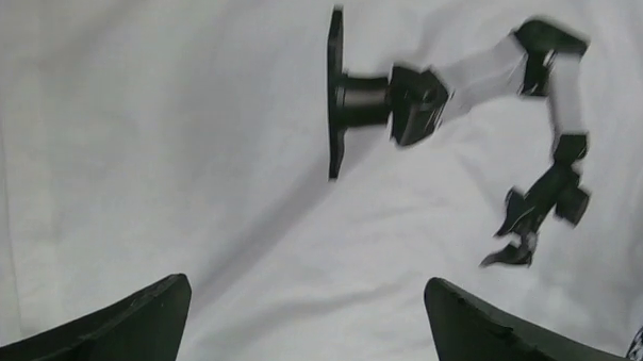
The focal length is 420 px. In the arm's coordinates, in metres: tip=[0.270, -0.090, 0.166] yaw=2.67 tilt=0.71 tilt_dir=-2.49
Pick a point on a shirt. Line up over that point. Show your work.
Shirt: pixel (183, 134)
Where the gripper would land: (232, 212)
Error right in the picture ≈ -0.029 m
Error up in the picture ≈ 0.053 m
Picture right, in the arm's axes = (cos(yaw), sin(yaw)) = (cos(2.67), sin(2.67)) = (-0.891, 0.454)
Picture up, in the arm's axes = (-sin(yaw), cos(yaw)) = (-0.454, -0.891)
Move = error right * picture right + error up * picture up = -0.029 * (-0.891, 0.454) + 0.053 * (-0.454, -0.891) = (0.002, -0.060) m
New position = tip + move = (0.270, -0.090) + (0.002, -0.060) = (0.272, -0.150) m
Length of the move = sqrt(0.002^2 + (-0.060)^2) = 0.060 m
Already lined up (within 0.02 m)? 0.060 >= 0.02, so no
